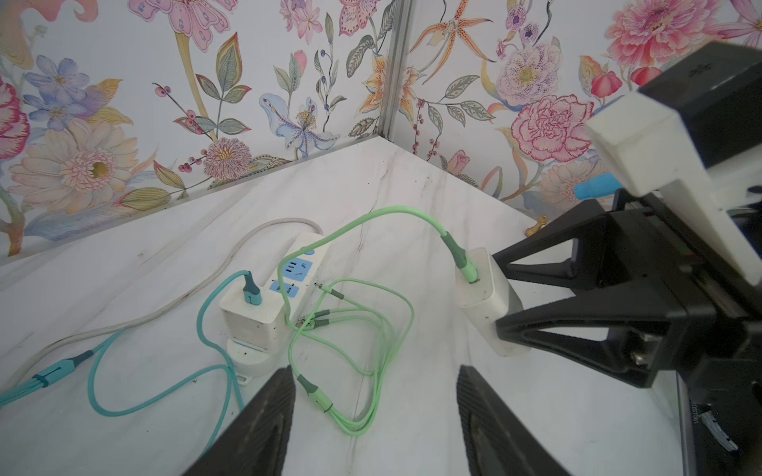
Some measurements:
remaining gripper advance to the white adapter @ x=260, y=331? 12.0 cm along the approach axis.
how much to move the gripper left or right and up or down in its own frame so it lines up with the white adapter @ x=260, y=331 The gripper should go 10.8 cm left and 10.1 cm down.
